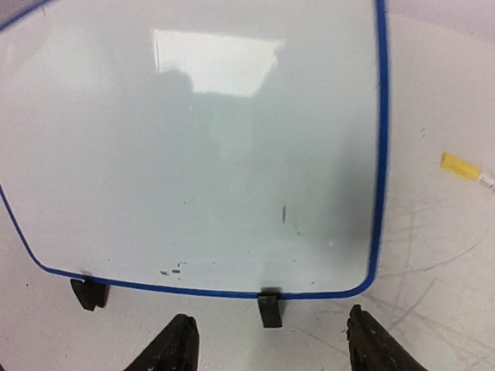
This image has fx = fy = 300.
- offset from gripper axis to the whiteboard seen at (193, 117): left 0.041 m, then up 0.051 m
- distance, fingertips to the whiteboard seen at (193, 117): 0.105 m
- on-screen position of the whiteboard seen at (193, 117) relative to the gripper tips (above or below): above
